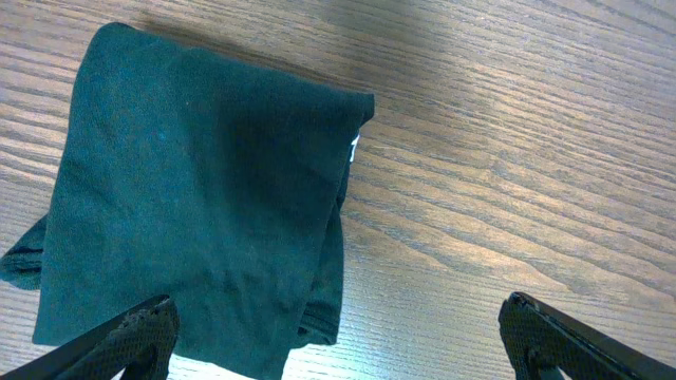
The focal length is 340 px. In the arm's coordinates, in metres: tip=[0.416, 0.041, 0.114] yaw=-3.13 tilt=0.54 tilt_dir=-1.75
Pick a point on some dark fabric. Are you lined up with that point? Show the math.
Dark fabric: at (198, 196)
Spot straight below the gripper: (318, 263)
Offset right in the picture ≈ -0.065 m
Offset up in the picture ≈ 0.036 m
Picture right, in the arm's axes = (cos(yaw), sin(yaw)) = (cos(-3.13), sin(-3.13)) = (-1.000, -0.012)
Picture up, in the arm's axes = (-sin(yaw), cos(yaw)) = (0.012, -1.000)
Move = offset right × picture right + offset up × picture up = -0.065 × (-1.000, -0.012) + 0.036 × (0.012, -1.000) = (0.065, -0.035) m
Goal = tip + move = (0.416, 0.041) + (0.065, -0.035) = (0.481, 0.006) m
Distance to move = √(0.065² + (-0.035)²) = 0.074 m
Lined up (within 0.02 m)? 0.074 ≥ 0.02, so no
